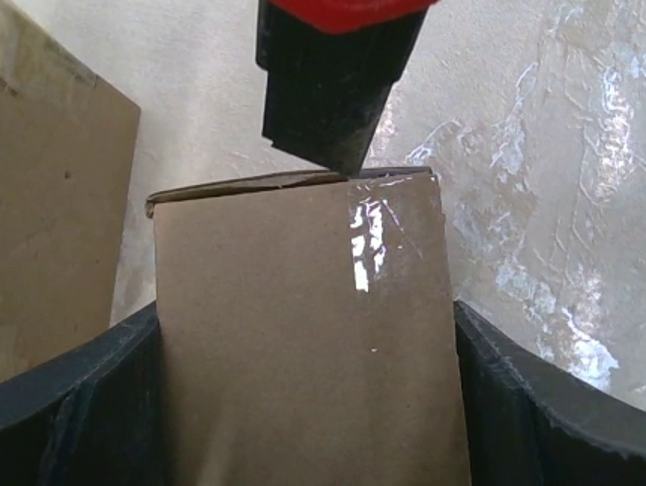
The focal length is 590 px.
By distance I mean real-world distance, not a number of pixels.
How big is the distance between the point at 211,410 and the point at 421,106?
5.85 inches

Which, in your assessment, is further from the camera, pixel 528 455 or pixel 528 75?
pixel 528 75

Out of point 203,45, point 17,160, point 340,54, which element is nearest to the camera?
point 340,54

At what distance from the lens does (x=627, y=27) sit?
215 millimetres

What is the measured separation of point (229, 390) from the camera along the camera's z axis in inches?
4.73

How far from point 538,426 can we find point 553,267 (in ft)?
0.439

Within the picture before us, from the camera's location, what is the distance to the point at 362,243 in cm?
11.9

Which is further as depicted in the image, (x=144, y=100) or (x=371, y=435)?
(x=144, y=100)

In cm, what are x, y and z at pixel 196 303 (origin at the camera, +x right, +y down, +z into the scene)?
(-2.6, 1.2, 12.3)

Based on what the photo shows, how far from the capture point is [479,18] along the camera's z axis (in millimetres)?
225

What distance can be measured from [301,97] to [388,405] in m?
0.066

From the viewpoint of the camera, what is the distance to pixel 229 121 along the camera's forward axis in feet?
0.776

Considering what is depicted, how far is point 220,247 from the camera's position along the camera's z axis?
0.403 ft

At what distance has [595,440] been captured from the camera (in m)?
0.069

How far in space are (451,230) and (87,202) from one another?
0.132m

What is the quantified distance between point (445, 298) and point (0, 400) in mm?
78

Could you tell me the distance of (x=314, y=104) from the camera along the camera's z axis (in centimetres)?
8.2

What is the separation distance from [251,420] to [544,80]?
17.0 centimetres

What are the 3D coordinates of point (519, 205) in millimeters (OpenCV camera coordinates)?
(73, -14, 214)

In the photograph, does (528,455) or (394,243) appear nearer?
(528,455)

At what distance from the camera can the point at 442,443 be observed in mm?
116

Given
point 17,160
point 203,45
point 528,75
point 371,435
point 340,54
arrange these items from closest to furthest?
point 340,54 → point 371,435 → point 17,160 → point 528,75 → point 203,45

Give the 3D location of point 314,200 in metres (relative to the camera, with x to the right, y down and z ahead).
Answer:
(-0.002, -0.009, 0.121)
